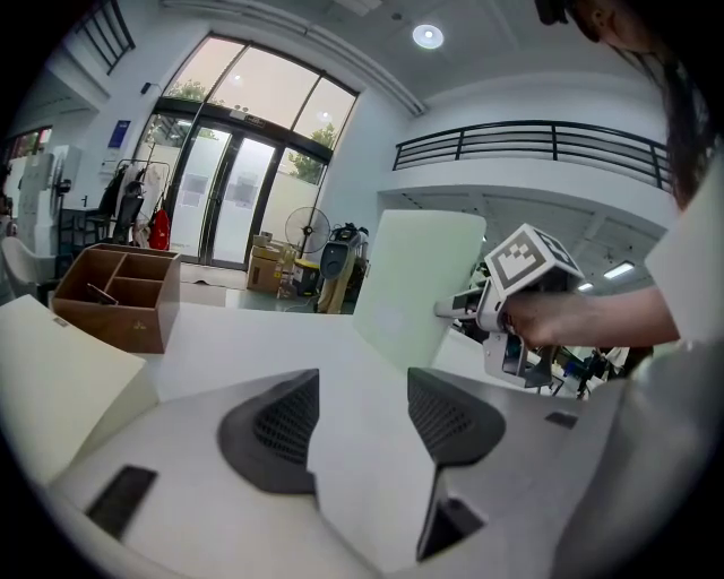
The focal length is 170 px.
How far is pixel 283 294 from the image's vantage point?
2.415m

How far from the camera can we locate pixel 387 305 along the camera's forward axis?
1.210 feet

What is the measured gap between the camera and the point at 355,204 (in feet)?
10.804

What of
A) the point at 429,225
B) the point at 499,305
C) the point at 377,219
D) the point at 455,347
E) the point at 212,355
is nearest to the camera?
the point at 499,305

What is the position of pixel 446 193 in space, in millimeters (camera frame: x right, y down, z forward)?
(1662, -1848, 2955)

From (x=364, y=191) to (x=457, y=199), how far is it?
1.917m

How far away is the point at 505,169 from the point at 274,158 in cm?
359.1

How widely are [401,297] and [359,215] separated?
3435 mm

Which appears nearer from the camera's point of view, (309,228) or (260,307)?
(260,307)

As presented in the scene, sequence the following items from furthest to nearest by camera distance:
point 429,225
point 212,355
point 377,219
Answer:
1. point 377,219
2. point 429,225
3. point 212,355

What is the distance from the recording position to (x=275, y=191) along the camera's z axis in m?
2.635

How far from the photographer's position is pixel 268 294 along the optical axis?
225.8 cm

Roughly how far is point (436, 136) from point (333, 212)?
2.557 metres

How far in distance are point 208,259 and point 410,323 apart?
11.234 ft

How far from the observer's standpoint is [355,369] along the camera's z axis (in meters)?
0.298

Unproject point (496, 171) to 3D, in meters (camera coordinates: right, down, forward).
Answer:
(1.791, -1.552, 1.677)

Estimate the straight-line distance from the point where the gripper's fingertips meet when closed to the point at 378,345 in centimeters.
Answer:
27.5

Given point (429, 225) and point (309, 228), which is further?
point (309, 228)

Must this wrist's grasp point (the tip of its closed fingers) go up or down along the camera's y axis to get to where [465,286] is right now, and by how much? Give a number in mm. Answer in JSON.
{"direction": "up", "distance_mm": 53}

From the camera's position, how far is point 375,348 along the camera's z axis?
0.378 meters

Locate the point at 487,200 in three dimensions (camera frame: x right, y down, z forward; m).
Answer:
(2.266, -1.569, 2.512)

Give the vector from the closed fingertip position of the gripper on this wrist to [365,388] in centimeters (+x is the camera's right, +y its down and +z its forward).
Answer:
(-0.3, 11.5, 14.6)

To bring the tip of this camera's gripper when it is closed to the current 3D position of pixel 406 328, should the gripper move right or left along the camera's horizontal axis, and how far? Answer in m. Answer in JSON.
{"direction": "right", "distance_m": 0.077}

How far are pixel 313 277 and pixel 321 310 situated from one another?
0.653 metres

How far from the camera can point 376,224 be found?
3.735 metres

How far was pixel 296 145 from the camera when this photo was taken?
8.092ft

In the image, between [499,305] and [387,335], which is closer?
[499,305]
